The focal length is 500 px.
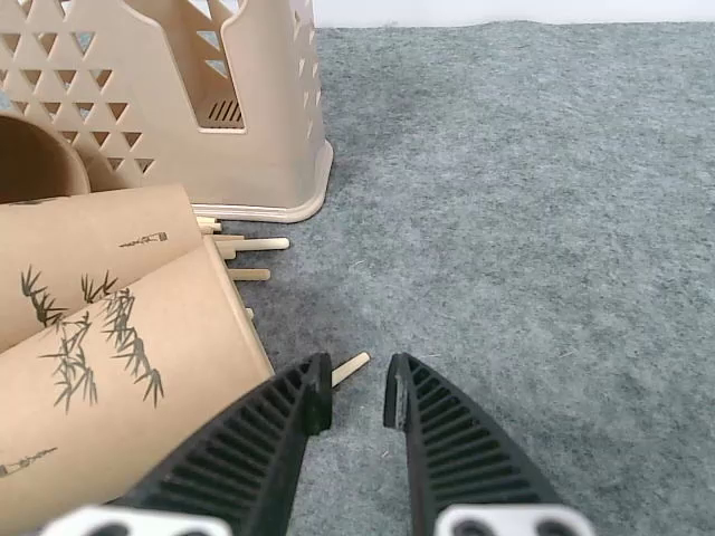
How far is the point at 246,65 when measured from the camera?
0.202 m

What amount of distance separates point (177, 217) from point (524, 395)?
154 millimetres

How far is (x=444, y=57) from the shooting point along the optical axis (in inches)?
14.68

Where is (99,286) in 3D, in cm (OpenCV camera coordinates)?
(-9.3, 0.6, 17.5)

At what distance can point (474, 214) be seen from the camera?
27.0 cm

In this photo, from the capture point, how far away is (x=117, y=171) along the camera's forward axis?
0.838 ft

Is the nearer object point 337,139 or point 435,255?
point 435,255

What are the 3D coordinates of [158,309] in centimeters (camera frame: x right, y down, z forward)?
(-6.3, 1.2, 14.9)

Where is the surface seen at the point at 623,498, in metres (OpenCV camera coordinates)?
(0.090, 0.082, 0.180)

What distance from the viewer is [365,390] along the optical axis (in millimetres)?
209

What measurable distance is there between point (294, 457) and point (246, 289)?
15.1 cm

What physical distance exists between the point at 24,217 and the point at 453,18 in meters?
0.358

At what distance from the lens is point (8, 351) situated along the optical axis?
152mm

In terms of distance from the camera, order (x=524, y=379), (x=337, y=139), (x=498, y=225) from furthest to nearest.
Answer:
1. (x=337, y=139)
2. (x=498, y=225)
3. (x=524, y=379)

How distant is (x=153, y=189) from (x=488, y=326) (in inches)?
5.99

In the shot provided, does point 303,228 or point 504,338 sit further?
point 303,228

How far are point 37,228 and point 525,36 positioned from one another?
0.357 meters

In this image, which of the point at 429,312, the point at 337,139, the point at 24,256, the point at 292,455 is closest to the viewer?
the point at 292,455

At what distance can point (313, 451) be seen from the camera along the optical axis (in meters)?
0.195

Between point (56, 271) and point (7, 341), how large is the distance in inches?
1.05

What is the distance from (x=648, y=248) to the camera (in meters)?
0.251

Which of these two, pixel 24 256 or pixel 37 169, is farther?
pixel 37 169

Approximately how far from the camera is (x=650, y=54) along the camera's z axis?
1.197 feet
